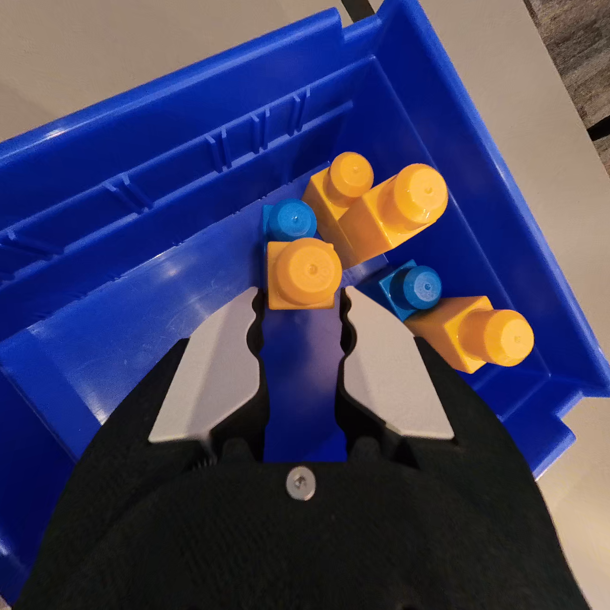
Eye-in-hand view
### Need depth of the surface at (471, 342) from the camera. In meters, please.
approx. 0.127 metres

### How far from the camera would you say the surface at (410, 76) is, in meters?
approx. 0.121 metres

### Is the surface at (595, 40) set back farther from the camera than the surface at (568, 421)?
yes

